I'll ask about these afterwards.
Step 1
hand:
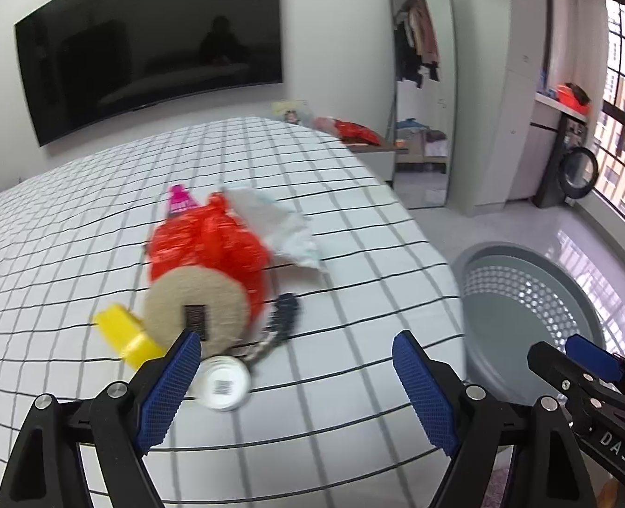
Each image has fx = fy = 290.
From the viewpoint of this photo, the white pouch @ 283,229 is 8.6 inches away.
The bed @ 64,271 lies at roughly 10.1 inches from the camera.
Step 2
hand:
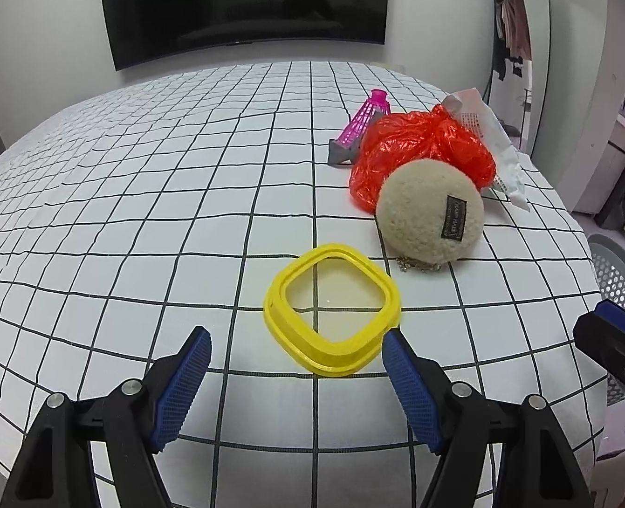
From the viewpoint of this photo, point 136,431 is 2.0 inches away.
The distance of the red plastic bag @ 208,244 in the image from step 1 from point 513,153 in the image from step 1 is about 74.5 inches.
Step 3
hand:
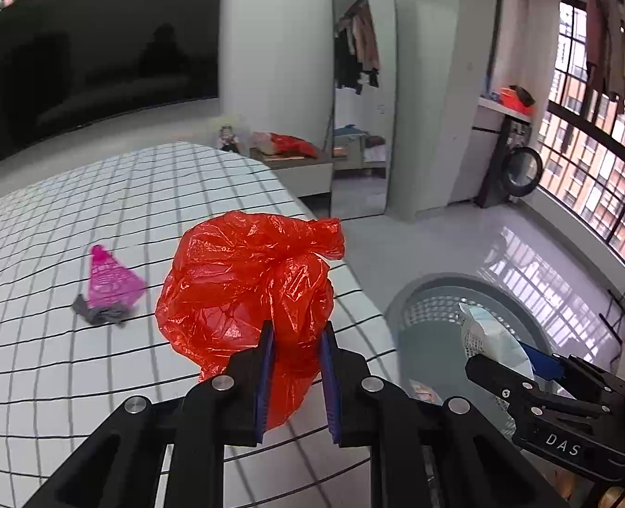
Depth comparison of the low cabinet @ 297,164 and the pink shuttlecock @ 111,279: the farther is the low cabinet.
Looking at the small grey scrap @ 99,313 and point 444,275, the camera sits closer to the small grey scrap @ 99,313.
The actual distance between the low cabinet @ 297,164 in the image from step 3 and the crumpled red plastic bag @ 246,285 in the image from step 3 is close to 54.3 inches.
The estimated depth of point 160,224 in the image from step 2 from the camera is 8.1 inches.
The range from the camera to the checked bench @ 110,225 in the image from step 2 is 8.1 inches.
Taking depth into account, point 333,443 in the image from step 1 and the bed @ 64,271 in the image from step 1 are 13.9 inches apart.
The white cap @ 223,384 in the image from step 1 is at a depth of 7.1 inches.
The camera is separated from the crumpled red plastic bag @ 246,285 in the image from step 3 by 4.8 inches.
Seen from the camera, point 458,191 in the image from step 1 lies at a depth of 65.6 inches.
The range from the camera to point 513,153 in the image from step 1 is 54.6 inches.
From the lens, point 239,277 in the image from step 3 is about 4.8 inches away.
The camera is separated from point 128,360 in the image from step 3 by 8.1 inches.
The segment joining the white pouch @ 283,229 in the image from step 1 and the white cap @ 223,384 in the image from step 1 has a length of 4.9 inches.
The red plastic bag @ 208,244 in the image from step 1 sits 7.8 inches from the camera.
